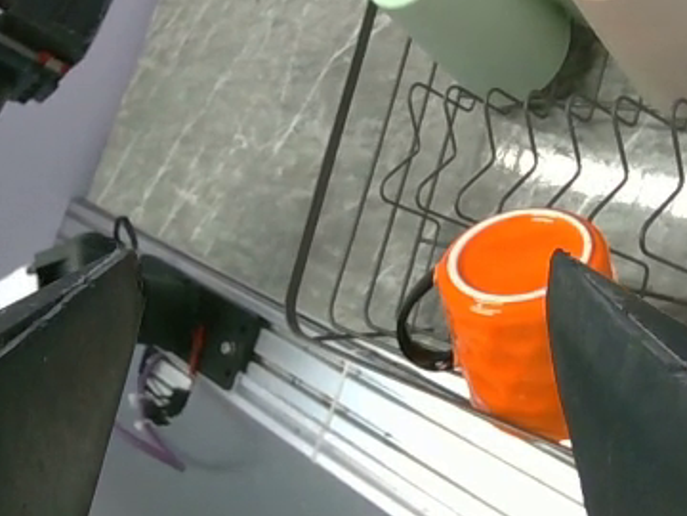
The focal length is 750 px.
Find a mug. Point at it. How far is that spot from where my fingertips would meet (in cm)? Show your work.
Where the fingertips would meet: at (338, 269), depth ≈ 14.9 cm
Mug: at (514, 316), depth ≈ 33.3 cm
Ahead = object depth - fingertip depth = 33.3 - 14.9 = 18.4 cm
Right of the fingertips ≈ 7.1 cm
Down from the fingertips ≈ 4.4 cm
Distance = √(ahead² + right² + down²) = √(18.4² + 7.1² + 4.4²) = 20.2 cm
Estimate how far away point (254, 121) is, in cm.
73.3
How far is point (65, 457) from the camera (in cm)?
11.3
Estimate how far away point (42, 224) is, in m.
0.902
